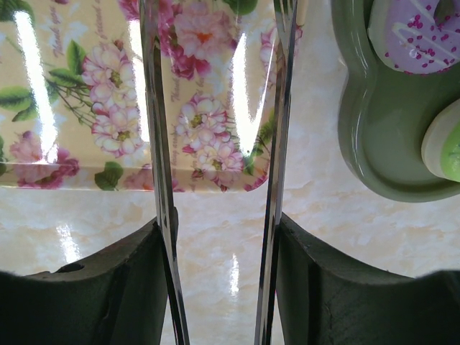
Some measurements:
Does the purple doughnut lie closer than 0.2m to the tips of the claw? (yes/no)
yes
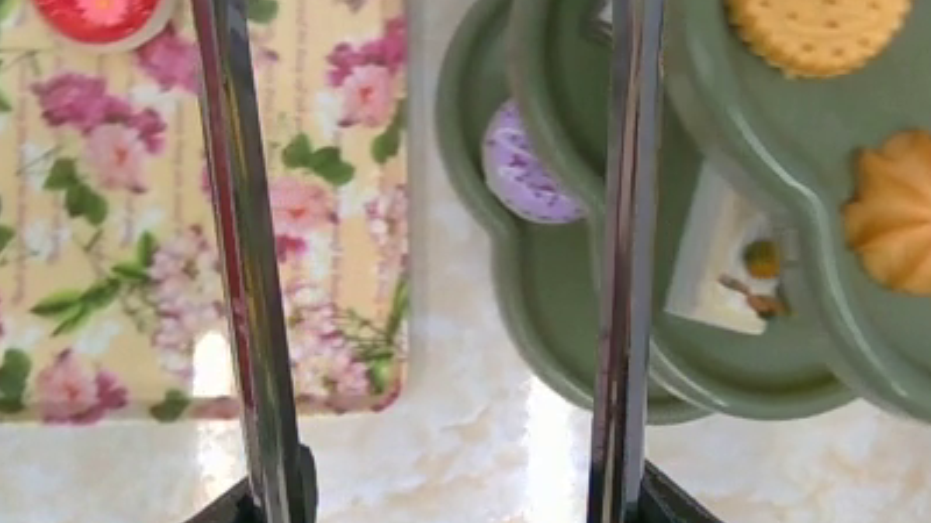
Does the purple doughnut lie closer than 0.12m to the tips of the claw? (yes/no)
no
